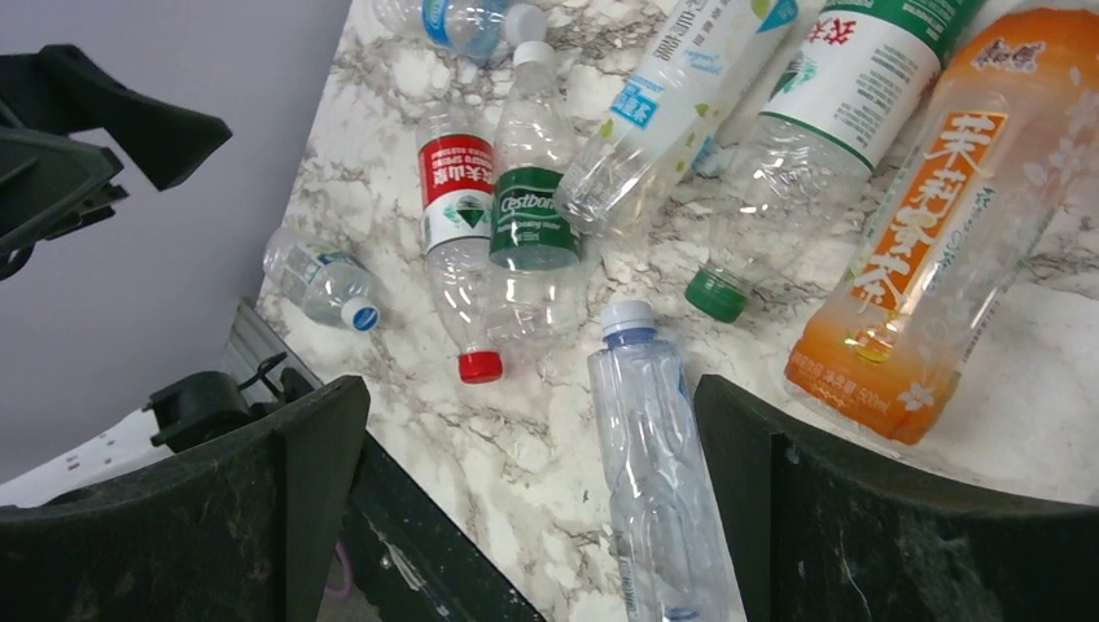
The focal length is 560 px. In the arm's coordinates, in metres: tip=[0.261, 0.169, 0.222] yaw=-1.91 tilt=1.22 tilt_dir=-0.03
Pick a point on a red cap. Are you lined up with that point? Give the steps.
Red cap: at (478, 366)
Where the gripper would land if lowered straight down: (786, 413)
Gap right in the picture ≈ -0.199 m
Gap up in the picture ≈ 0.041 m
Picture right, in the arm's axes = (cos(yaw), sin(yaw)) = (cos(-1.91), sin(-1.91)) = (-0.333, -0.943)
Picture up, in the arm's axes = (-sin(yaw), cos(yaw)) = (0.943, -0.333)
Move = gap right × picture right + gap up × picture up = -0.199 × (-0.333, -0.943) + 0.041 × (0.943, -0.333) = (0.105, 0.174) m
Target = tip + move = (0.261, 0.169) + (0.105, 0.174) = (0.366, 0.343) m
Length of the move = √(0.105² + 0.174²) = 0.203 m
Lined up (within 0.02 m)? 0.203 ≥ 0.02, so no
